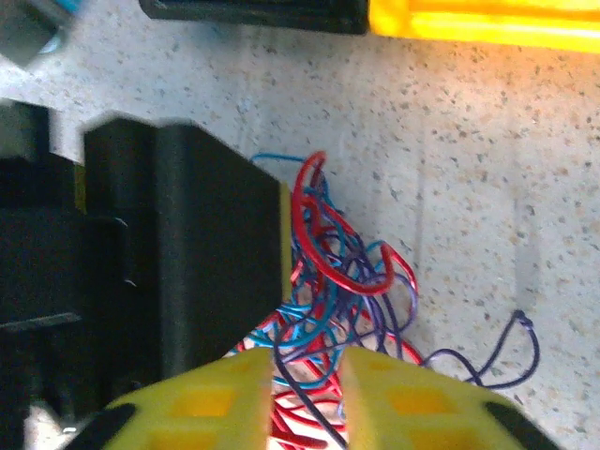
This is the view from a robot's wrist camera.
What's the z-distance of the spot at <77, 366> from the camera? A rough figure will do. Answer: approximately 3in
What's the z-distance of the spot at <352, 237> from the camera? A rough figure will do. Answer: approximately 6in
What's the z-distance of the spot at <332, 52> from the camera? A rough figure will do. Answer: approximately 7in
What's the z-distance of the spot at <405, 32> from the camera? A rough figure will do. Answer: approximately 6in
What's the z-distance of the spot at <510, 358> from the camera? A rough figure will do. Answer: approximately 6in
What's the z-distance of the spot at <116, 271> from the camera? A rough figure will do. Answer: approximately 3in
